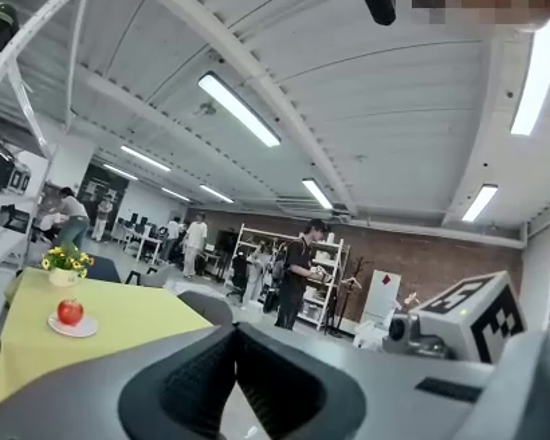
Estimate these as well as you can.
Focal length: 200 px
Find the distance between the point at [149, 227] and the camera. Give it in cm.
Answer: 453.0 centimeters
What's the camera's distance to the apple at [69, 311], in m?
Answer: 0.351 meters
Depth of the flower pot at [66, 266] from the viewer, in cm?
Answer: 54.4 centimeters
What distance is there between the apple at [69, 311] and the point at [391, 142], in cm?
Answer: 316.4 centimeters
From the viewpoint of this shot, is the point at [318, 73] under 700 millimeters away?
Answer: no
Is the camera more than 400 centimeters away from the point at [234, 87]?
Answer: no
